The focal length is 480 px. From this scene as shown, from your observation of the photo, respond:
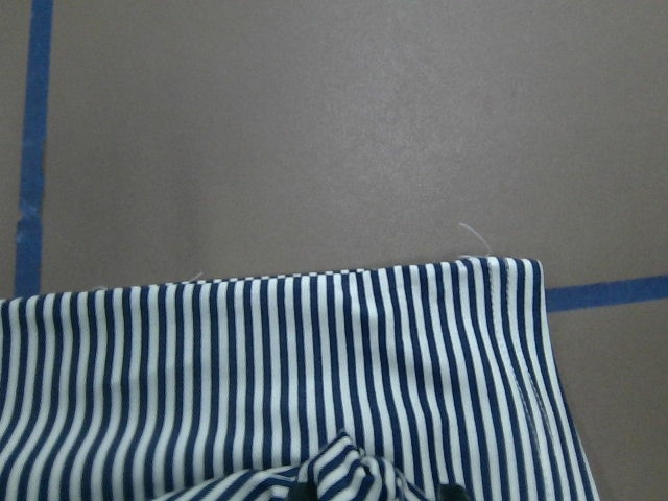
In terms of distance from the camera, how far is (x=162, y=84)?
0.724 ft

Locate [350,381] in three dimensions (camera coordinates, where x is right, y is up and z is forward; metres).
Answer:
(0.006, -0.050, 0.180)

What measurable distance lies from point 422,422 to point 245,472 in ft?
0.211

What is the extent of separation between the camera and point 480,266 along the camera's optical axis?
0.196 metres

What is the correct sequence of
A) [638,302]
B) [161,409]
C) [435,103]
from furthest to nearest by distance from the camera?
1. [435,103]
2. [638,302]
3. [161,409]

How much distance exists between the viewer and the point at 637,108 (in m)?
0.229

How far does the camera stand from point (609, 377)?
189mm

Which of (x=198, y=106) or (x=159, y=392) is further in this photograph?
(x=198, y=106)

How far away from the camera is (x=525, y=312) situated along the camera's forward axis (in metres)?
0.193

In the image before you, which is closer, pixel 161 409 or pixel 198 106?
pixel 161 409

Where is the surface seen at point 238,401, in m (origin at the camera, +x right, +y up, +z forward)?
(-0.035, -0.056, 0.176)

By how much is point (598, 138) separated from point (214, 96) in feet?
0.583

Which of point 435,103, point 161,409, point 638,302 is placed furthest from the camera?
point 435,103

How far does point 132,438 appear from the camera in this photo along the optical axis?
0.170 metres

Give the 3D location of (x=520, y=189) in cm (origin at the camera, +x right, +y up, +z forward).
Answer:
(8.1, 2.6, 21.2)

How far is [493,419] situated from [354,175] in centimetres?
11.2

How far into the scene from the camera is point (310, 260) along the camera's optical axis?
19.8 cm

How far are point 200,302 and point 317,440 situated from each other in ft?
0.222

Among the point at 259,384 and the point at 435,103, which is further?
the point at 435,103

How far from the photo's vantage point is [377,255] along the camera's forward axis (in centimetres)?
20.0

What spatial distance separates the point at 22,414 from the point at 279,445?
0.309 feet

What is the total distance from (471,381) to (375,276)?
54mm

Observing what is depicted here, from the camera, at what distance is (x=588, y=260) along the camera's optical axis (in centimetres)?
20.4
